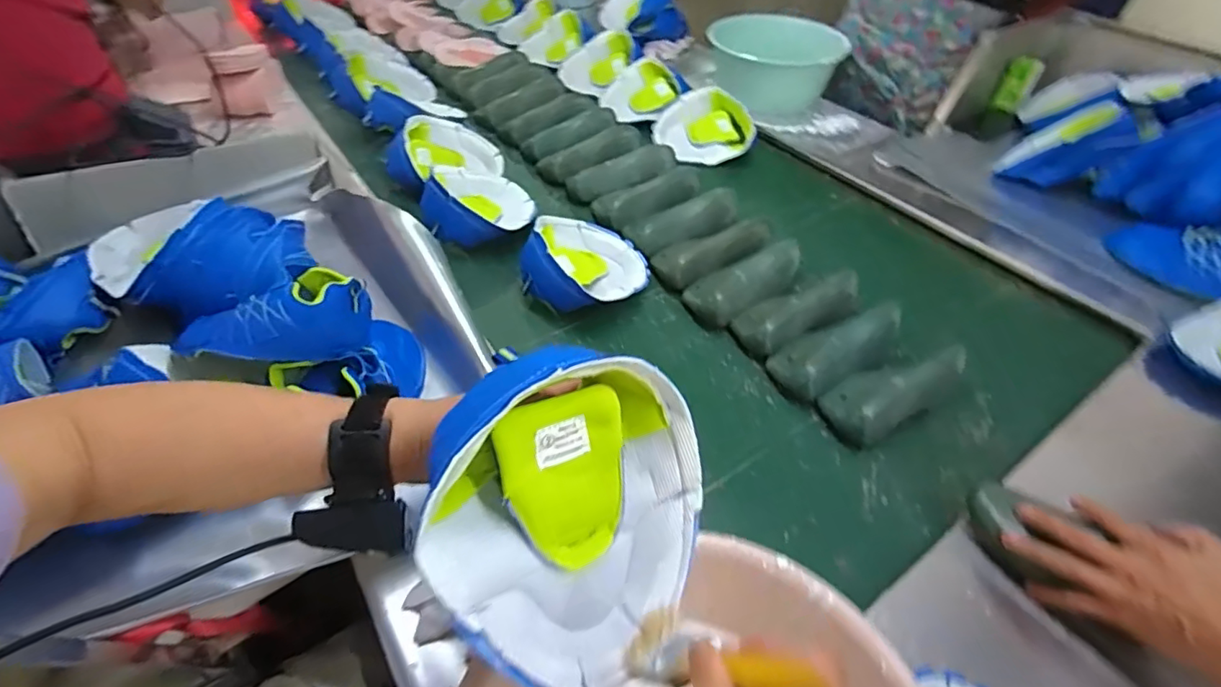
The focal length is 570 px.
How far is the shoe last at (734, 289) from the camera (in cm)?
86.0
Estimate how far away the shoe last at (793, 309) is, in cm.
80.8
